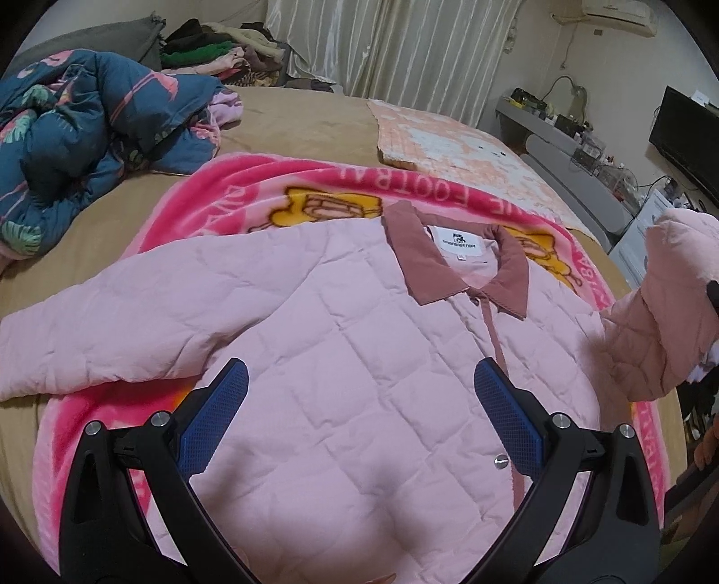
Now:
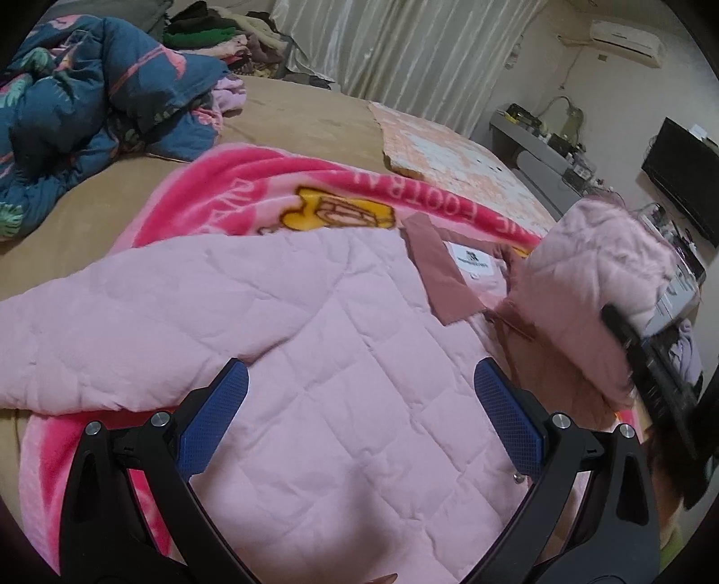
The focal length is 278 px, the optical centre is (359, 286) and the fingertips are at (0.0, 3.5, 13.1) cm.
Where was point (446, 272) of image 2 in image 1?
[425, 254]
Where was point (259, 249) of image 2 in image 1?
[243, 245]
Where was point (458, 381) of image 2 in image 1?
[433, 359]
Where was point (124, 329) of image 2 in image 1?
[125, 318]
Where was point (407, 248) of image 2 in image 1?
[386, 234]
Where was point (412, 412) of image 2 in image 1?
[380, 388]
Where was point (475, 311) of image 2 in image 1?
[457, 291]
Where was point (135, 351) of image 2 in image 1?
[132, 334]
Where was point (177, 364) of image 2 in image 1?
[165, 342]
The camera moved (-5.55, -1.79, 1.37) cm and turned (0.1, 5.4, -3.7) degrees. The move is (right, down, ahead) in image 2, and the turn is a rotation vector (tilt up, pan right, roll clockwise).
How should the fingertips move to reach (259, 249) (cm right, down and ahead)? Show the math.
In image 1: (243, 245)
Lens distortion: too large to triangulate
Depth by eye ≈ 26.5 cm
Right of the camera ≈ -10.0 cm
Down from the camera ≈ -3.7 cm
From the fingertips = (right, down, depth) − fingertips = (-10.0, -3.7, 26.5) − (0.0, 3.5, 13.1) = (-10.0, -7.2, 13.4) cm
Between the fingers? no
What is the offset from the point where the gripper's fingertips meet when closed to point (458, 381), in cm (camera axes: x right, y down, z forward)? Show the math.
In image 1: (433, 359)
Lens distortion: too large to triangulate
Depth by eye ≈ 25.3 cm
Right of the camera ≈ 9.9 cm
Down from the camera ≈ 9.5 cm
From the fingertips = (right, down, depth) − fingertips = (9.9, 9.5, 25.3) − (0.0, 3.5, 13.1) = (9.9, 6.0, 12.2) cm
Between the fingers? no
